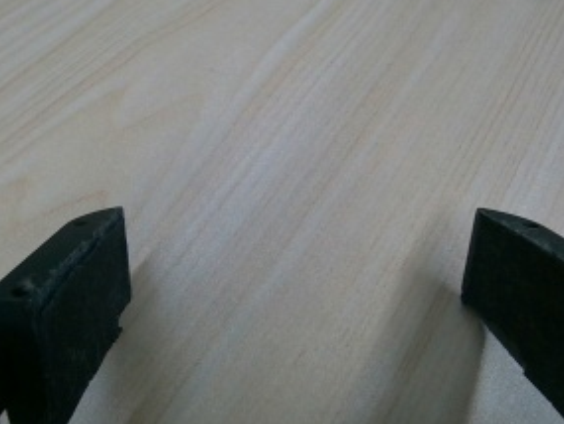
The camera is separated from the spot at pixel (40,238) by 108 mm.
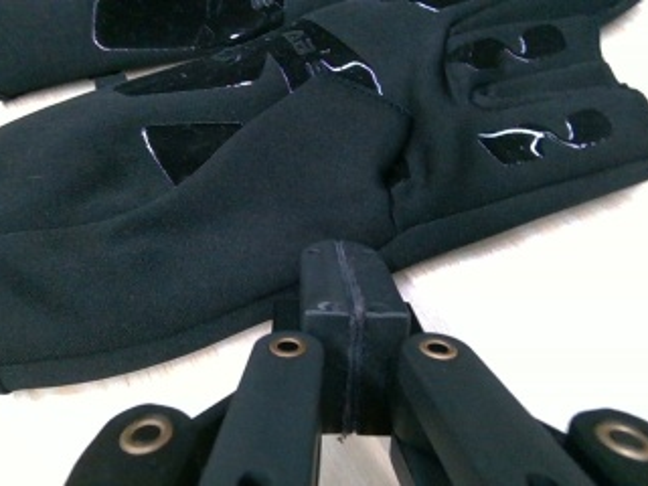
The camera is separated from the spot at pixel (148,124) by 116 mm.
